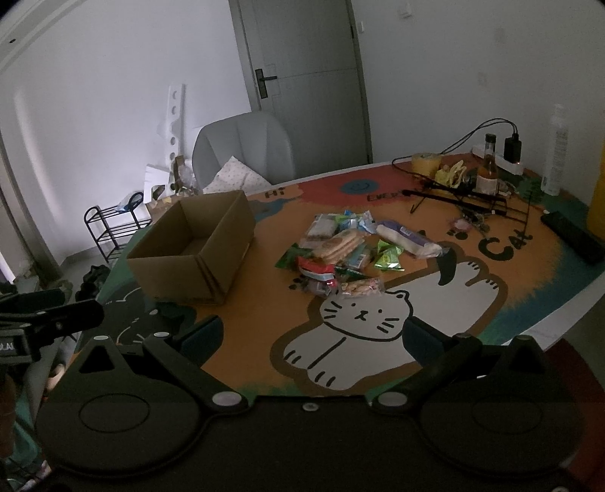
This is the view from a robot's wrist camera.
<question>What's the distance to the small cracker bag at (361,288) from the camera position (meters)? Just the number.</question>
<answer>0.377</answer>
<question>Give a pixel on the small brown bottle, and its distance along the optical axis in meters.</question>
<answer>(488,167), 0.501 m</answer>
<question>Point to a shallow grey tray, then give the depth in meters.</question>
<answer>No shallow grey tray in view</answer>
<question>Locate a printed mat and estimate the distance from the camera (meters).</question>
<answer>(265,303), 0.403 m</answer>
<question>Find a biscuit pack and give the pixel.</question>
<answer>(338,244)</answer>
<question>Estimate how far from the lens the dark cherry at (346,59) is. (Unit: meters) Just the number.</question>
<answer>Not in view</answer>
